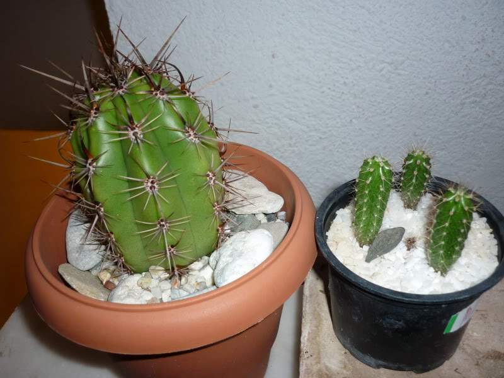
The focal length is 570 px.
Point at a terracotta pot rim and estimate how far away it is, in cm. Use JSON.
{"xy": [210, 297], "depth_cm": 30.8}
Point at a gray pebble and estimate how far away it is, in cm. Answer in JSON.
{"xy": [80, 249], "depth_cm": 36.9}
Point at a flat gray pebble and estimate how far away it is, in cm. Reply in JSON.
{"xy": [385, 242], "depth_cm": 35.4}
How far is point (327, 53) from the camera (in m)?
0.396
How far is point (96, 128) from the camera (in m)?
0.302
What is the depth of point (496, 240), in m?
0.351
